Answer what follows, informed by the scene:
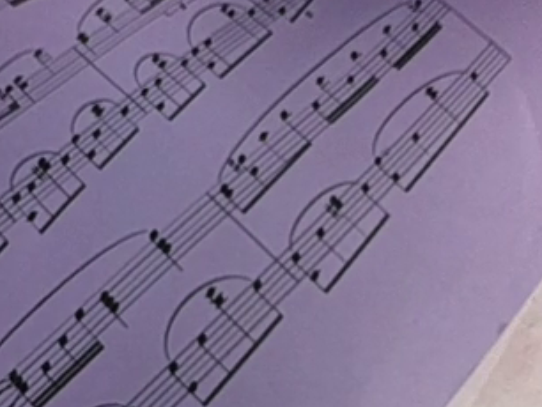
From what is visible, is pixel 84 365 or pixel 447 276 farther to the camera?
pixel 447 276

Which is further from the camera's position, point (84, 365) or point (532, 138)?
point (532, 138)

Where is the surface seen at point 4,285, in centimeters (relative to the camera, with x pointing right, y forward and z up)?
(-4.9, 10.3, -1.4)

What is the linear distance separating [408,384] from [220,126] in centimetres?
6.4

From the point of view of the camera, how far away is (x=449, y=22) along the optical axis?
0.146 metres

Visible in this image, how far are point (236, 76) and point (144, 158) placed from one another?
0.092 feet

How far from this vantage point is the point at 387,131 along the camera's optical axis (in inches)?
5.18

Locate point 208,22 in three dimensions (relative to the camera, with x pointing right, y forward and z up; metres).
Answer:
(-0.014, 0.135, 0.042)

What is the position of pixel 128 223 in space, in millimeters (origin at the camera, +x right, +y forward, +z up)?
(-27, 113, -4)

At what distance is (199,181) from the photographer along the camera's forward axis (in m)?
0.119

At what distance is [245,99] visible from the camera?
12.8 cm

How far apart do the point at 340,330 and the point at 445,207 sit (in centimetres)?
3.7

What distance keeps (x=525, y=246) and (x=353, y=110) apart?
0.049 meters

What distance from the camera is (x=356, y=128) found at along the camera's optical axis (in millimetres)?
130

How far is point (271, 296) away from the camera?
11.2cm

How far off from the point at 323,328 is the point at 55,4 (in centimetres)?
9.4

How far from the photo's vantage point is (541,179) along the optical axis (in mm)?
134

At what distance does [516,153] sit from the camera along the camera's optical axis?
0.135 m

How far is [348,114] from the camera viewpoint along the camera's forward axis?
0.132 metres

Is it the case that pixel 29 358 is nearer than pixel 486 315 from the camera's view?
Yes
